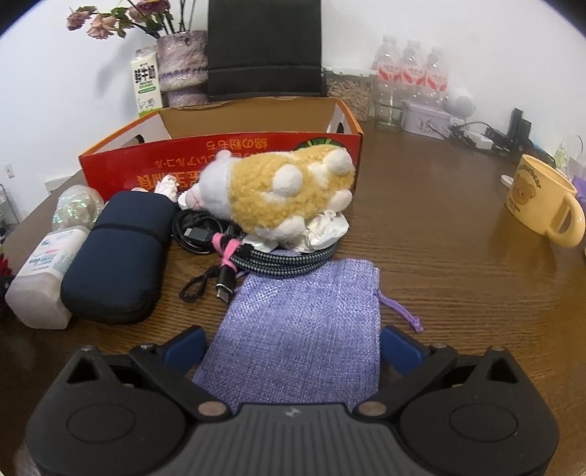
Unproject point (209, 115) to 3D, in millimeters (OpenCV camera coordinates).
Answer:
(-151, -265, 415)

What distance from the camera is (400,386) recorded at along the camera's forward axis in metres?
0.065

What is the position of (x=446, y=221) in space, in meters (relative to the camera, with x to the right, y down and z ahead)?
(0.161, -0.046, 0.254)

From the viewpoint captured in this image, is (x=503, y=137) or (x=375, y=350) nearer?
(x=375, y=350)

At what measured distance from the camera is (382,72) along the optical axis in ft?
1.587

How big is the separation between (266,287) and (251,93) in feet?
1.715

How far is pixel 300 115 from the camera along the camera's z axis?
1.356 feet

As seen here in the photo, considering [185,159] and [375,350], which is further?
[185,159]

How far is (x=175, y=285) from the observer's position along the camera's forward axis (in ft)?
0.618

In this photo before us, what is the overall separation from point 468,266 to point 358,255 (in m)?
0.103

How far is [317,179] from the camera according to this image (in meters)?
0.181

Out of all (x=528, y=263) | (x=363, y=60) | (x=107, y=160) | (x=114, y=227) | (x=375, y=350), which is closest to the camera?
(x=375, y=350)

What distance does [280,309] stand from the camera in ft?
0.547

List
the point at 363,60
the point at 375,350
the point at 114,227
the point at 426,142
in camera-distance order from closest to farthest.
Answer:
the point at 375,350 < the point at 114,227 < the point at 426,142 < the point at 363,60

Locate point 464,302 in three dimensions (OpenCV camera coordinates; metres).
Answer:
(0.128, 0.029, 0.176)

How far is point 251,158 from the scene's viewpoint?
175 millimetres

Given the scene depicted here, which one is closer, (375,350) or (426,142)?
(375,350)

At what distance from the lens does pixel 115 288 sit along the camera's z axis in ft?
0.491

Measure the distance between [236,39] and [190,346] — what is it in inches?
24.15

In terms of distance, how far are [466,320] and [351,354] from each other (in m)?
0.094

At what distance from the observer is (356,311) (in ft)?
0.539

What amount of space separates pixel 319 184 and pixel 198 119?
369 millimetres

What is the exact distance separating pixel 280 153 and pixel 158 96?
2.001 feet
